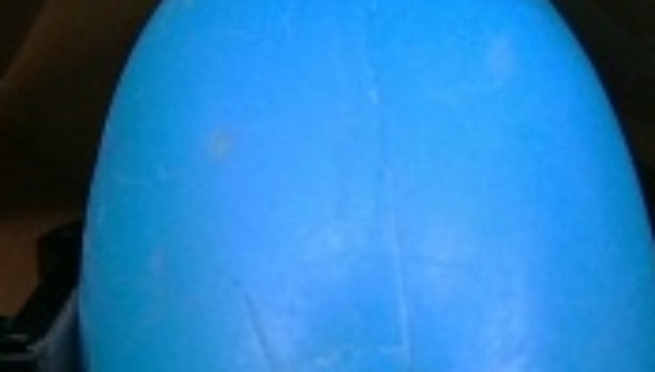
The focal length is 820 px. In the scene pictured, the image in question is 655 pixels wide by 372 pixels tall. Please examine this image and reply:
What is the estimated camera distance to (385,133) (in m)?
0.084

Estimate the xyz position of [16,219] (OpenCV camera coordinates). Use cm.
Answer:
(-7.6, 0.8, 19.4)

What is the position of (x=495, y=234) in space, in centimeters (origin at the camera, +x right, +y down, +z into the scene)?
(1.6, 0.5, 8.2)

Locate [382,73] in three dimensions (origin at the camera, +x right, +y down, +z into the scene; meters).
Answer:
(0.006, -0.012, 0.087)

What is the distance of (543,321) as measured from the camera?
3.16 inches

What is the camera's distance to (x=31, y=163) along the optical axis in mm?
221

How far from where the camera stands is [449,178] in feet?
0.273

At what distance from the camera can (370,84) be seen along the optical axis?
0.087 metres

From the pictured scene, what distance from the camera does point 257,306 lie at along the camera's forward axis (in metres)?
0.078

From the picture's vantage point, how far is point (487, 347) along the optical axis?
0.078 metres

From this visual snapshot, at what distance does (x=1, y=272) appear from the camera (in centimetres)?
17.4

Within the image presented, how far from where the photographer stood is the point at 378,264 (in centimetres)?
7.9
